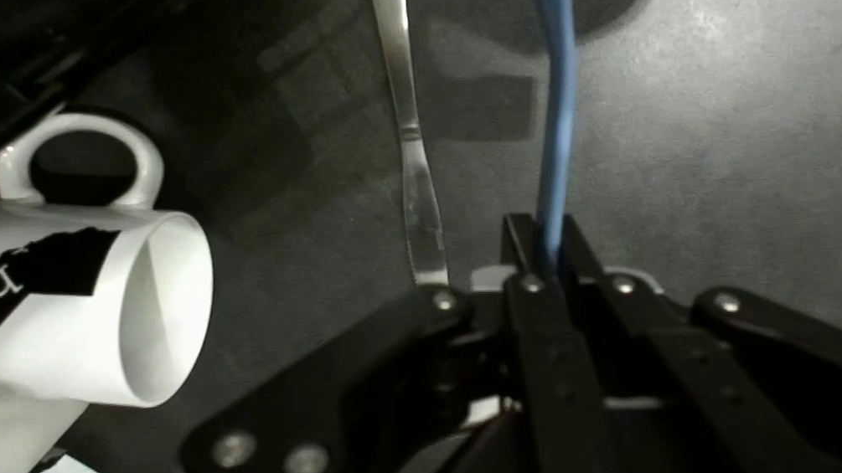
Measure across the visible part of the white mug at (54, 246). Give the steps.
Physical span ≈ 12.8 cm
Edges: (42, 398), (66, 113)
Apparent span = √((66 − 42)² + (398 − 113)²) = 286 px
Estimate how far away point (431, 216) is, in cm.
30.5
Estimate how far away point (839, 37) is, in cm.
25.9
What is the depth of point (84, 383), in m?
0.25
